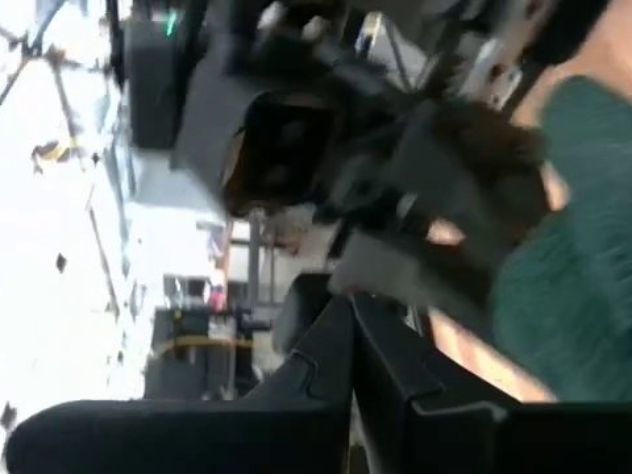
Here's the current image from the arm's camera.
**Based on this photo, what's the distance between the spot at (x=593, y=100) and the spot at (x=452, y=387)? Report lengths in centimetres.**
7 centimetres

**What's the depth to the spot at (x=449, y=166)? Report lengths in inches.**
5 inches

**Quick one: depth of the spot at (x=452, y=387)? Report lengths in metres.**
0.06 metres

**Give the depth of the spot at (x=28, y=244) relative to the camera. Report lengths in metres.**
3.31 metres

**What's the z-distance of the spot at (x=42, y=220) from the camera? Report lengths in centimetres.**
349 centimetres

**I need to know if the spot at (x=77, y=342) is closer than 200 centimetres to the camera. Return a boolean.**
false

